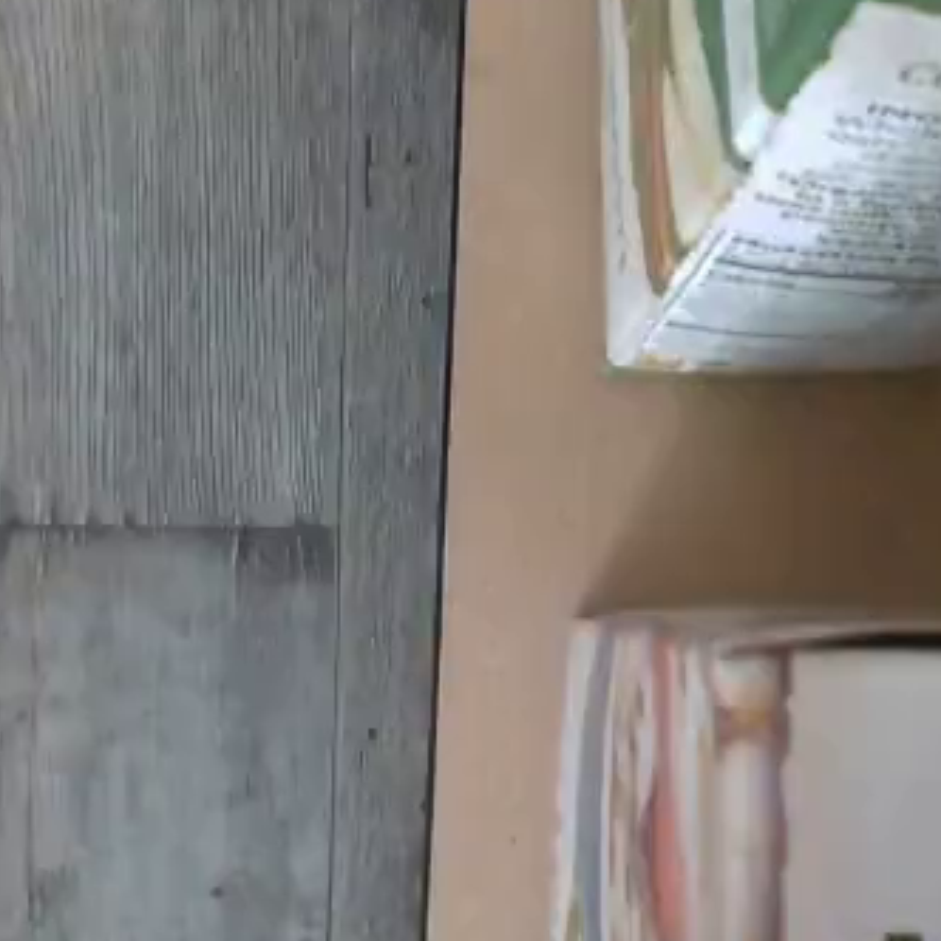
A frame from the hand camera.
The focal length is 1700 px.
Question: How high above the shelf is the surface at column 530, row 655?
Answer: 0.0 inches

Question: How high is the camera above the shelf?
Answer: 12.6 inches

